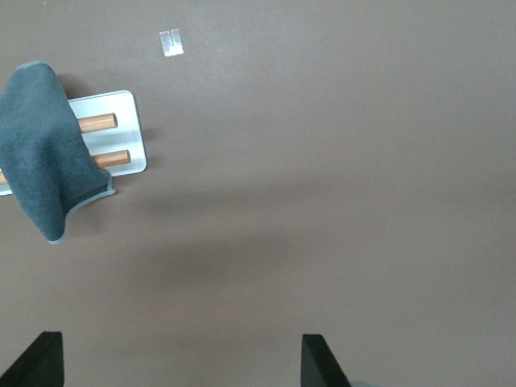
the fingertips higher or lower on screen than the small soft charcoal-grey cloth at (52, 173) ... lower
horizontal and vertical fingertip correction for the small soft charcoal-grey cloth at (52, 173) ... 14.8 centimeters left, 5.5 centimeters up
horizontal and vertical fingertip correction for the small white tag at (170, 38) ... 3.9 centimeters left, 21.8 centimeters up
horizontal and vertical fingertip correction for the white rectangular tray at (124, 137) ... 10.0 centimeters left, 9.6 centimeters up
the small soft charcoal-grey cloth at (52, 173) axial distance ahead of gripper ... 24.7 centimeters
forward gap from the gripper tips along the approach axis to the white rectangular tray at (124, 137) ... 36.7 centimeters
